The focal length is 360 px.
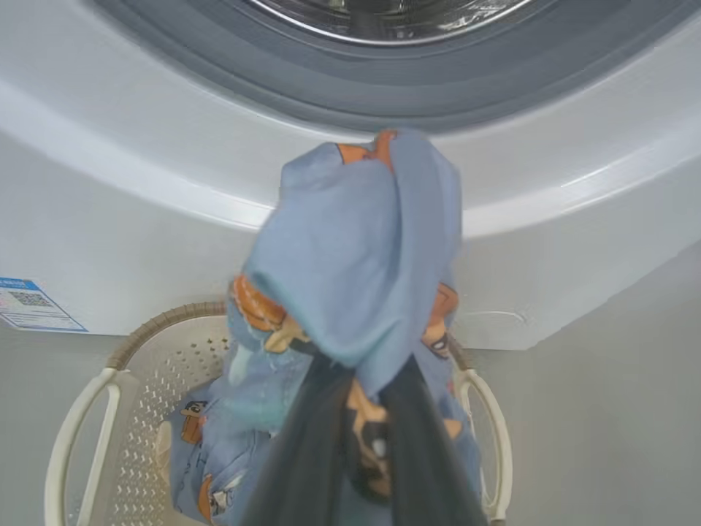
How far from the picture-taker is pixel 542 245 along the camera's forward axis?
0.25 meters

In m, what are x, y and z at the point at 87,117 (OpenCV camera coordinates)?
(-0.122, -0.067, 0.168)

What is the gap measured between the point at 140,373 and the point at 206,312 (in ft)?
0.21

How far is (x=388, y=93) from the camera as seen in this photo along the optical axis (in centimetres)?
18.1

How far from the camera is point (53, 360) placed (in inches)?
14.32

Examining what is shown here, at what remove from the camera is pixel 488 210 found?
23.3 centimetres

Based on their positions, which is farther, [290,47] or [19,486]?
[19,486]

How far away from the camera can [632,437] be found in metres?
0.43

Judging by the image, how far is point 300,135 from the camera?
0.18m

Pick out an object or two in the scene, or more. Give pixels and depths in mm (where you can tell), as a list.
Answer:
- clothes [359, 256]
- blue label sticker [15, 300]: 301 mm
- basket [125, 365]: 263 mm

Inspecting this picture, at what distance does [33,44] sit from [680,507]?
2.243 feet

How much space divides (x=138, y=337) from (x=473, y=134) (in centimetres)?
26.5

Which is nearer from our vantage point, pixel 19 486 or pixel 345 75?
pixel 345 75

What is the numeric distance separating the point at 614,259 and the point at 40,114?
1.210 feet

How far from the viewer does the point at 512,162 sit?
0.668 feet

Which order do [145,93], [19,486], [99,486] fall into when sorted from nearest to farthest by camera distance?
[145,93] → [99,486] → [19,486]

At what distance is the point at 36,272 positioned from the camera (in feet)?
0.86

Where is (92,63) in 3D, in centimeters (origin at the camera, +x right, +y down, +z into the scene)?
(-10.6, -8.2, 14.8)
